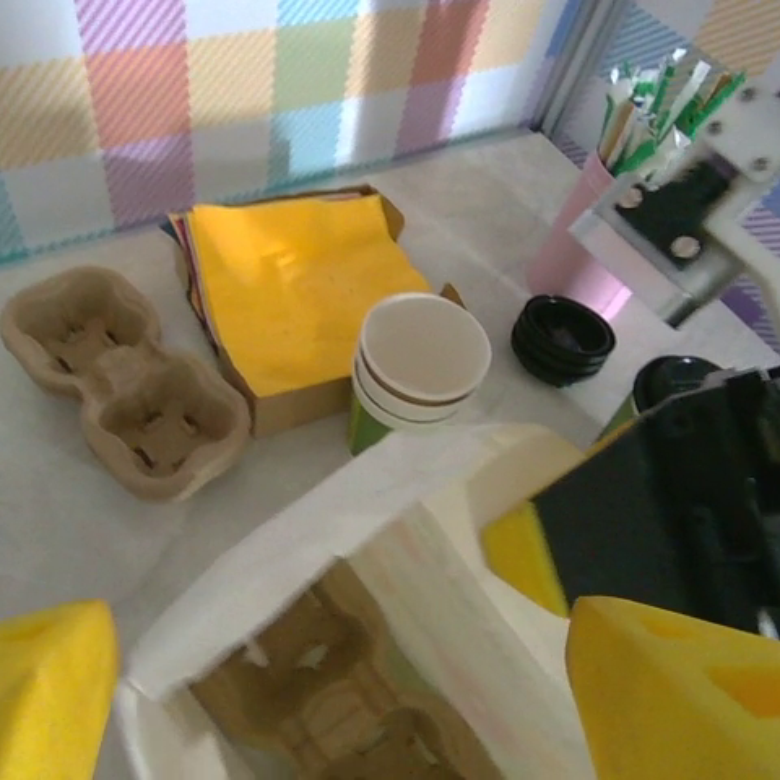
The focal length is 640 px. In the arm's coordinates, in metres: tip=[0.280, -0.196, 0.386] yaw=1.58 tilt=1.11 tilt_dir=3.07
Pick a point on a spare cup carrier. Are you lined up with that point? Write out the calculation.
Spare cup carrier: at (125, 382)
Going straight down, the gripper lands: below the picture
Gap right in the picture ≈ -0.109 m
Gap up in the picture ≈ 0.261 m
Picture right, in the arm's axes = (cos(yaw), sin(yaw)) = (cos(1.58), sin(1.58)) = (-0.009, 1.000)
Picture up, in the arm's axes = (-sin(yaw), cos(yaw)) = (-1.000, -0.009)
Move = gap right * picture right + gap up * picture up = -0.109 * (-0.009, 1.000) + 0.261 * (-1.000, -0.009) = (-0.260, -0.111) m
Goal = tip + move = (0.280, -0.196) + (-0.260, -0.111) = (0.020, -0.307) m
Distance to move = sqrt((-0.260)^2 + (-0.111)^2) = 0.283 m
Lined up (within 0.02 m)? 0.283 >= 0.02, so no
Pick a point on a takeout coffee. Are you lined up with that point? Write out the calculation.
Takeout coffee: at (424, 348)
Going straight down, the gripper lands: below the picture
Gap right in the picture ≈ 0.093 m
Gap up in the picture ≈ 0.249 m
Picture right, in the arm's axes = (cos(yaw), sin(yaw)) = (cos(1.58), sin(1.58)) = (-0.009, 1.000)
Picture up, in the arm's axes = (-sin(yaw), cos(yaw)) = (-1.000, -0.009)
Move = gap right * picture right + gap up * picture up = 0.093 * (-0.009, 1.000) + 0.249 * (-1.000, -0.009) = (-0.250, 0.091) m
Goal = tip + move = (0.280, -0.196) + (-0.250, 0.091) = (0.030, -0.105) m
Distance to move = sqrt((-0.250)^2 + 0.091^2) = 0.266 m
Lined up (within 0.02 m)? 0.266 >= 0.02, so no
